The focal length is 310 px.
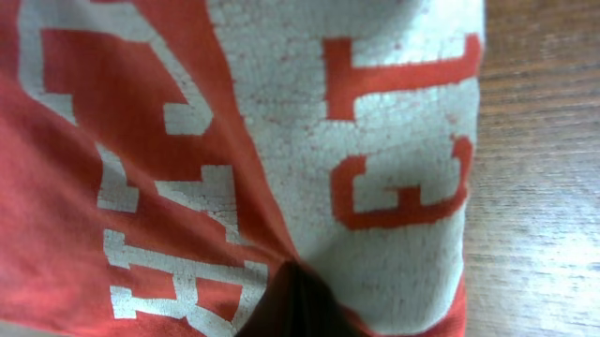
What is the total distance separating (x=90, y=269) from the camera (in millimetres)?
106

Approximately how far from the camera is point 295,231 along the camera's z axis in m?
0.081

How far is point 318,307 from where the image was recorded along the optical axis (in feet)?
0.211

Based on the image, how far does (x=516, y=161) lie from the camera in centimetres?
8.1

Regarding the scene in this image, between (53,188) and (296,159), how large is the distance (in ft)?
0.272

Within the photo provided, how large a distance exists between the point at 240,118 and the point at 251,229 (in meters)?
0.034

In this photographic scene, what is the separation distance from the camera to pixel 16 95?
8.9 cm

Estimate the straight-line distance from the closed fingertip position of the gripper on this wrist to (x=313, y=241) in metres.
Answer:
0.022

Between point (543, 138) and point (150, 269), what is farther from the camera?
point (150, 269)

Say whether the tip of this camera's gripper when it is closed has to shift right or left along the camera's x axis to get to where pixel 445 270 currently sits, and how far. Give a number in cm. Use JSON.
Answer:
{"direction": "right", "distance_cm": 3.9}

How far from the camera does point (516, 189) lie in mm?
83

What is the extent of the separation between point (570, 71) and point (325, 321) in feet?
0.263

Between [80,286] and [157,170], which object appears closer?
[157,170]

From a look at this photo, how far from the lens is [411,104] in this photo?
0.068m

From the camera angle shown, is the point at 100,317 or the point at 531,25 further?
the point at 100,317

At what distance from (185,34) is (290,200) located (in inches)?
1.89

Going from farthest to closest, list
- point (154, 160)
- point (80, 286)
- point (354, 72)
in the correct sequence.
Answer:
point (80, 286)
point (154, 160)
point (354, 72)

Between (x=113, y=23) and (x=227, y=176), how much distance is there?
49 millimetres

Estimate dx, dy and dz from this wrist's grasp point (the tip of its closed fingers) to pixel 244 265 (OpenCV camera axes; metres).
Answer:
(-0.017, -0.004, 0.001)

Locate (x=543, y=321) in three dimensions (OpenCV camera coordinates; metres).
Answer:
(0.075, 0.047, 0.092)

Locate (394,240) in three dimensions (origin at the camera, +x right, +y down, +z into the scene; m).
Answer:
(0.025, 0.018, 0.077)

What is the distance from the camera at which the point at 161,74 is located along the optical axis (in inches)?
3.17

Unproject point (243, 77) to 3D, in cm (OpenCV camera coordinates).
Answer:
(-1.3, -2.1, 7.1)

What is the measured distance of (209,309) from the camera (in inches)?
4.16

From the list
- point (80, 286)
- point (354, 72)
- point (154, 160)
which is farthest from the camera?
point (80, 286)

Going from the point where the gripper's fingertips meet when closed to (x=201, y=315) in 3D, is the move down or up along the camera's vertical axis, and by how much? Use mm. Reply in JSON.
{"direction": "down", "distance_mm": 18}

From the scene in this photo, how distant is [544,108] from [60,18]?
4.98 inches
